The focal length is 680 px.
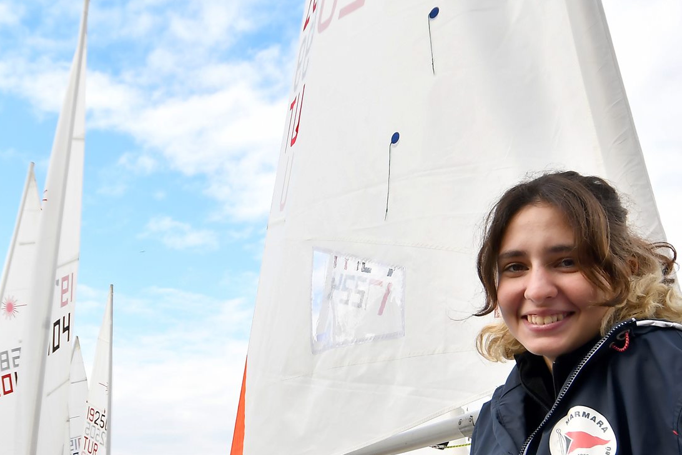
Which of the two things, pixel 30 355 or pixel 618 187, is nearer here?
pixel 618 187

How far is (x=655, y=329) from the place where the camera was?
0.89 m

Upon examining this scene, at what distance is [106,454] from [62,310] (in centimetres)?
1449

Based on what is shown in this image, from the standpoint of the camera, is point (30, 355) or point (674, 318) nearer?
point (674, 318)

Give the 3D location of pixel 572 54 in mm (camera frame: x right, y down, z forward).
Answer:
(772, -572, 2469)

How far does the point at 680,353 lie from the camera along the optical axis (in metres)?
0.83

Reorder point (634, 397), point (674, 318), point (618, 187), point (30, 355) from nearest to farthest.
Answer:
point (634, 397), point (674, 318), point (618, 187), point (30, 355)

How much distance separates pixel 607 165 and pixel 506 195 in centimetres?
123

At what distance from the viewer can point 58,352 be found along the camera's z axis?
23.9 feet

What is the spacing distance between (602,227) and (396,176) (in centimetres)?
162

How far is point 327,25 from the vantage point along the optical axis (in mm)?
3171

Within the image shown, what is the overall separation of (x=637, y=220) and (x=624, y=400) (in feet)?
4.36

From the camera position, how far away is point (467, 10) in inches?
104

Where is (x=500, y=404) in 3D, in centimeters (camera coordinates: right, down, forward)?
(24, 27, 105)

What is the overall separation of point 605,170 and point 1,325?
937cm

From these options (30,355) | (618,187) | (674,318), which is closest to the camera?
(674,318)

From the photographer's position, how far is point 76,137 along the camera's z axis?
6.90 m

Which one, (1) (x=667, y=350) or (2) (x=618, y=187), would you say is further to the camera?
(2) (x=618, y=187)

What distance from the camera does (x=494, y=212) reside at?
1.18 meters

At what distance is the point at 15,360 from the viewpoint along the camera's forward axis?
30.0 feet

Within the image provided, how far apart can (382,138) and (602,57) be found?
0.80 m

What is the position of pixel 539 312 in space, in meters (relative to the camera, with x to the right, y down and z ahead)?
(0.29, 0.13, 1.04)

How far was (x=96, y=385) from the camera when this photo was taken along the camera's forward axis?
1953 cm
